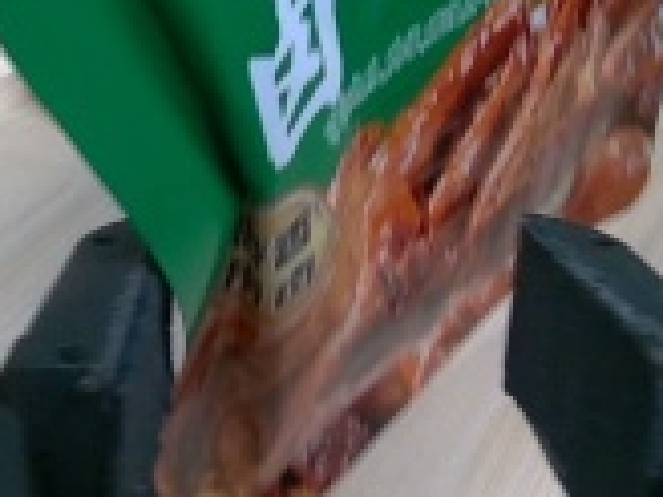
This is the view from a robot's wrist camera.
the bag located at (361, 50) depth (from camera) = 4.8 in.
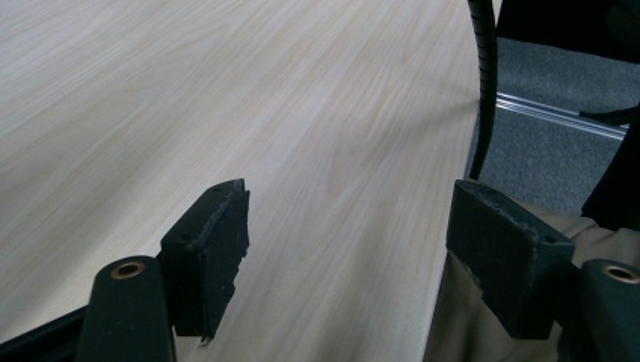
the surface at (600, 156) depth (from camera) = 41.1 in.
